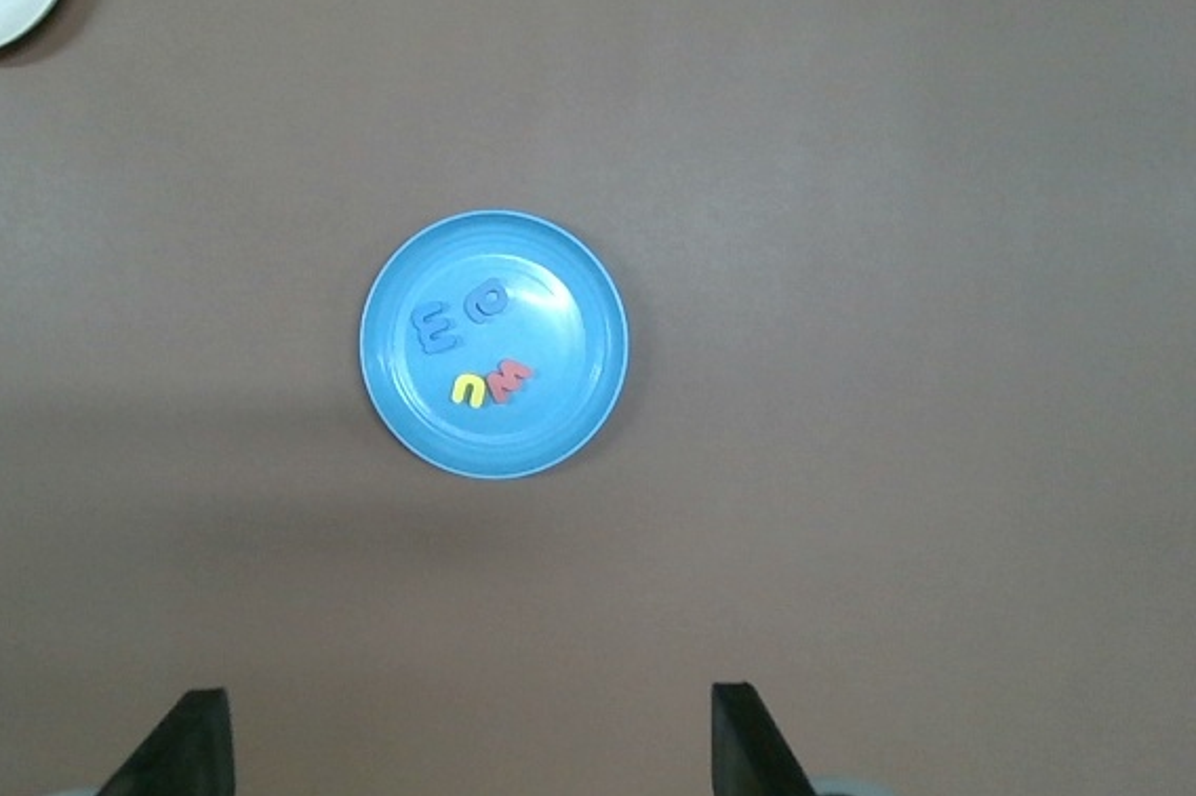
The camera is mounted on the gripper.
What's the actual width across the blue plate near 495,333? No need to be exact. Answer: 20 cm
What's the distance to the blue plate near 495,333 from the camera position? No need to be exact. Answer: 61 cm
